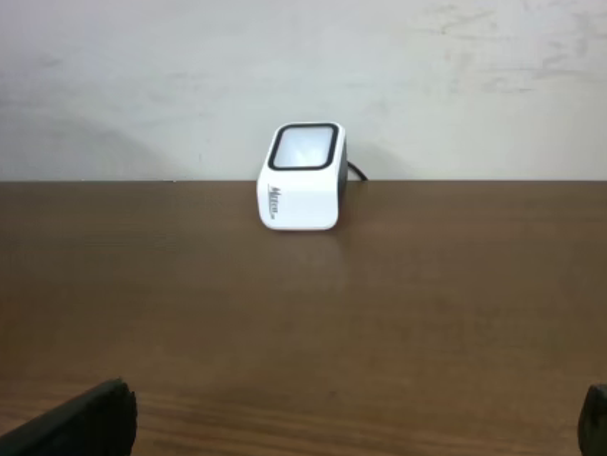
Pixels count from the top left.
Operator: Give the depth of the spot at pixel (246, 19) relative to the camera. A rough figure will do.
Robot: 582 millimeters.
Operator: Which object, the spot at pixel (488, 231) or the spot at pixel (407, 376), has more distance to the camera?
Robot: The spot at pixel (488, 231).
Operator: How far does the camera sit from the spot at pixel (136, 208)? A rough figure will do.
Robot: 644 millimeters.
